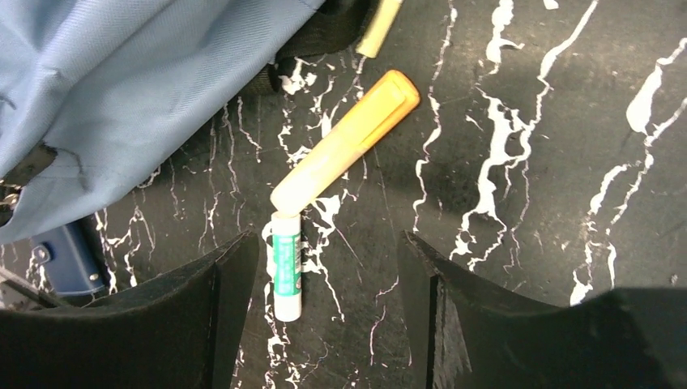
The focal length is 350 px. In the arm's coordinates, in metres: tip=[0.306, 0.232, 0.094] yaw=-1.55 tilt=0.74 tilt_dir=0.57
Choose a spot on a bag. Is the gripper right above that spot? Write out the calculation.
Bag: at (122, 69)
Where the gripper would land: (384, 196)
Offset right in the image ~ -0.108 m
Offset up in the image ~ 0.072 m
Image right, in the arm's axes = (cos(yaw), sin(yaw)) = (cos(-1.55), sin(-1.55)) = (0.021, -1.000)
Image up, in the arm's axes = (-sin(yaw), cos(yaw)) = (1.000, 0.021)
Move = offset right * image right + offset up * image up = -0.108 * (0.021, -1.000) + 0.072 * (1.000, 0.021) = (0.070, 0.110) m
New position = tip + move = (0.306, 0.232) + (0.070, 0.110) = (0.376, 0.342) m
Distance to move = sqrt(0.070**2 + 0.110**2) = 0.130 m
Lined up (within 0.02 m)? 0.130 >= 0.02, so no
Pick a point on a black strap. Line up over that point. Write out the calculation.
Black strap: at (332, 28)
Where the gripper would land: (384, 196)
Offset right in the image ~ -0.027 m
Offset up in the image ~ 0.096 m
Image right, in the arm's axes = (cos(yaw), sin(yaw)) = (cos(-1.55), sin(-1.55)) = (0.021, -1.000)
Image up, in the arm's axes = (-sin(yaw), cos(yaw)) = (1.000, 0.021)
Move = offset right * image right + offset up * image up = -0.027 * (0.021, -1.000) + 0.096 * (1.000, 0.021) = (0.095, 0.029) m
New position = tip + move = (0.306, 0.232) + (0.095, 0.029) = (0.401, 0.261) m
Distance to move = sqrt(0.095**2 + 0.029**2) = 0.099 m
Lined up to begin with (within 0.02 m)? 0.099 >= 0.02, so no
